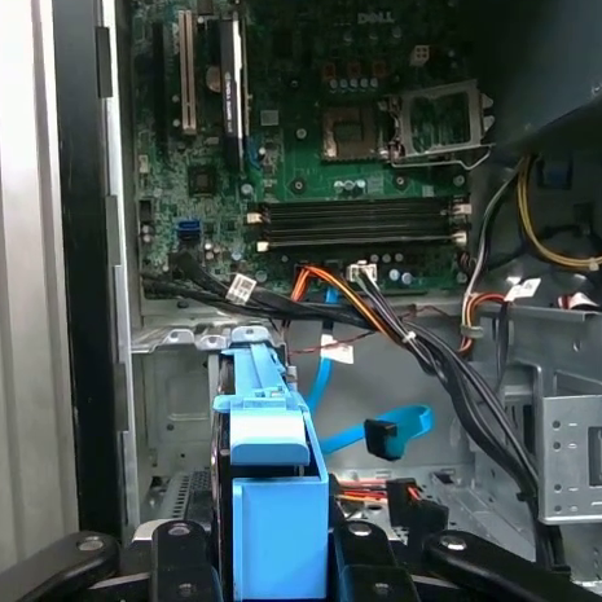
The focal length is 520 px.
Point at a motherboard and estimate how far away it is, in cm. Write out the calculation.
Position in the image: (312, 117)
Opposite edges: (136, 137), (484, 137)
Size in pixels = 484 - 136 = 348 px
Physical size ≈ 24.7 cm
Depth = focal length * physical size / size in pixels = 520 * 24.7 / 348 = 36.9 cm
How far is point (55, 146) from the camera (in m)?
0.403
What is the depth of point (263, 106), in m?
0.380
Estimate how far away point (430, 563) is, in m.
0.107
